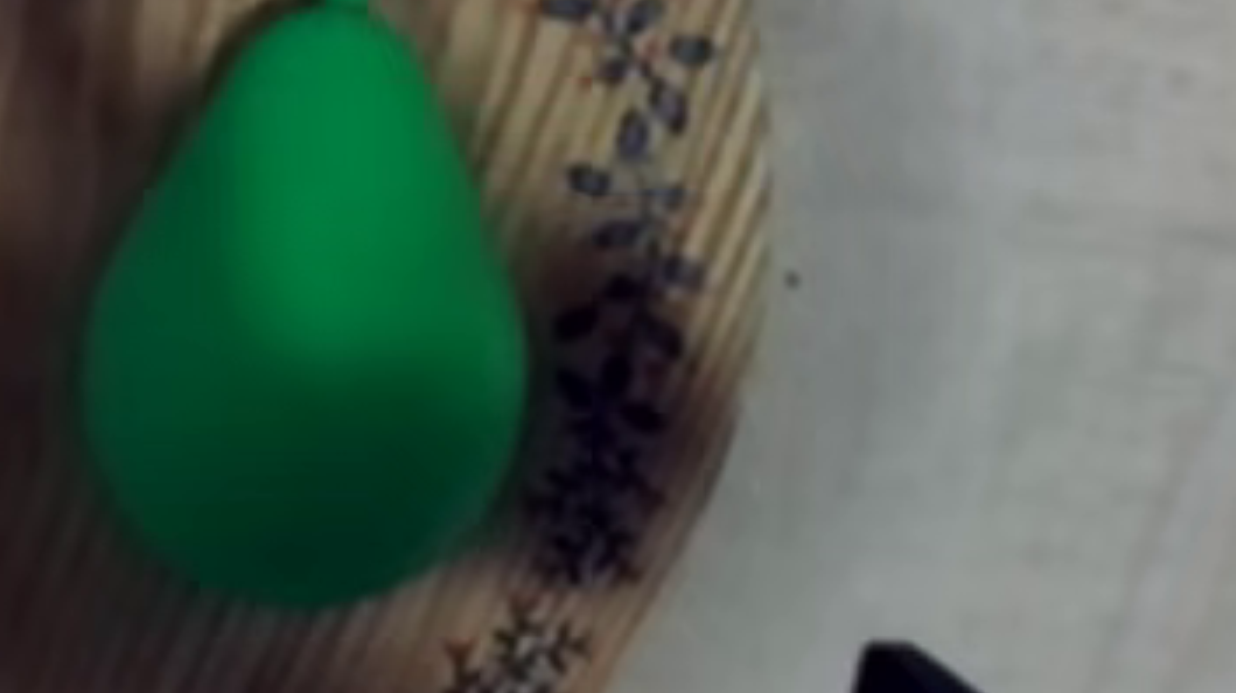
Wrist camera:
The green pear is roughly 6 centimeters across.
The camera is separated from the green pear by 16 centimeters.
